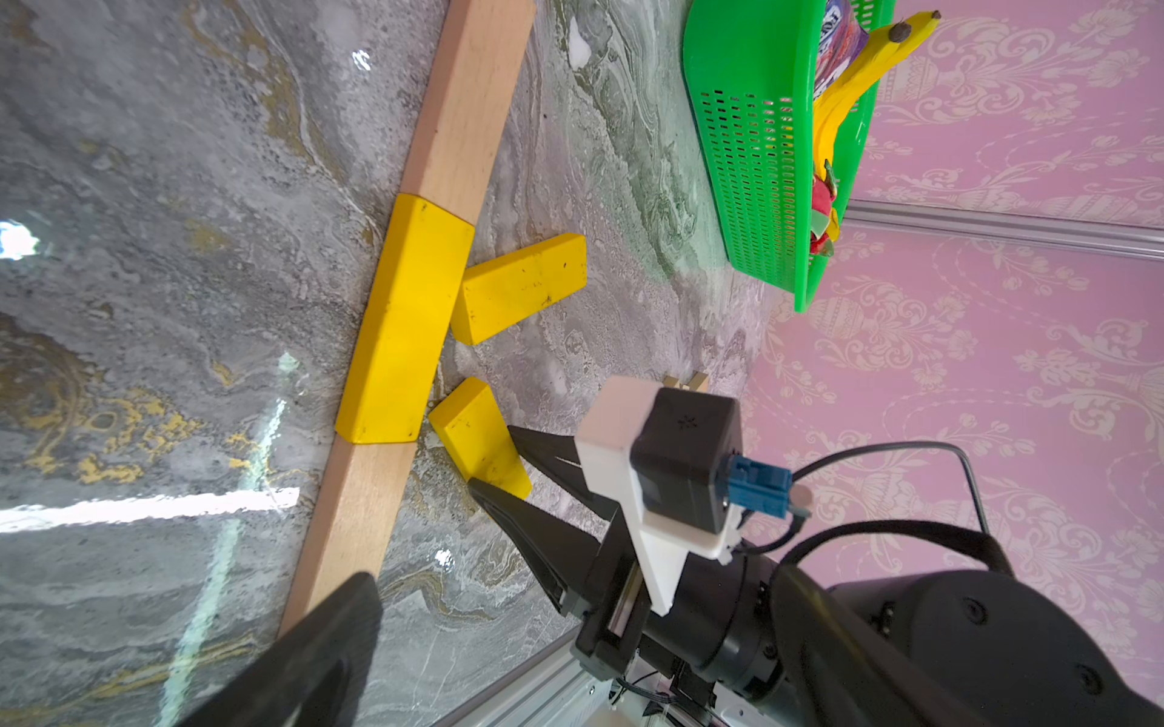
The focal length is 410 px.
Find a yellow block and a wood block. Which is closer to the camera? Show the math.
Yellow block: pixel (519, 283), depth: about 20.4 cm
Wood block: pixel (487, 26), depth: about 15.4 cm
Depths: 15.4 < 20.4
Closer to the camera: wood block
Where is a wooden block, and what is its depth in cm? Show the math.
Pixel: (467, 420)
Edges: (454, 462), (507, 431)
Apparent size = sqrt((507 - 454)^2 + (462 - 431)^2) = 61 px
Actual size: about 3.2 cm
Depth = focal length * actual size / apparent size = 410 * 3.2 / 61 = 21.5 cm
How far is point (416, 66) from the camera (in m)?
0.152
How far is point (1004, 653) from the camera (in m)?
0.112
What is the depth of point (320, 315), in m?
0.148
